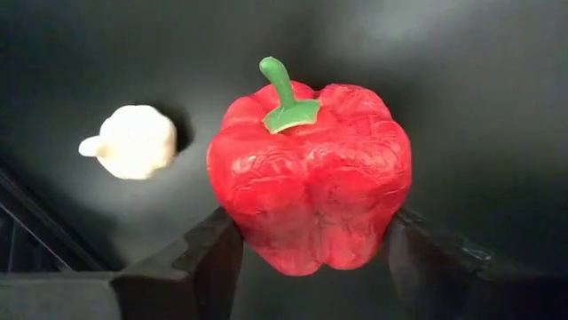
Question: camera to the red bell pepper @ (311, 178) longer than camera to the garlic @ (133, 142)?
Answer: no

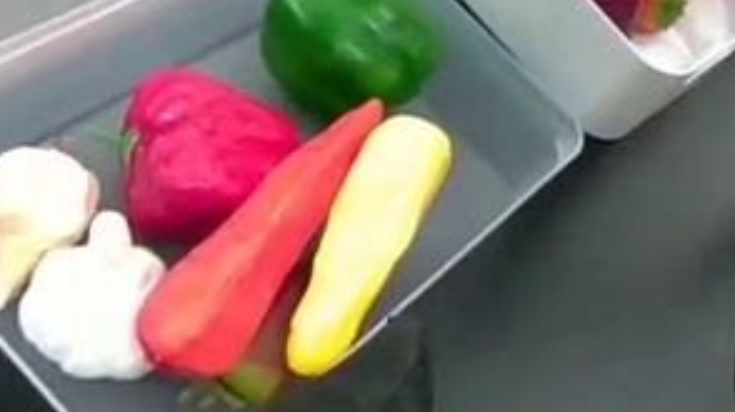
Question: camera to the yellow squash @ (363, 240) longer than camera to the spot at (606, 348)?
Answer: no

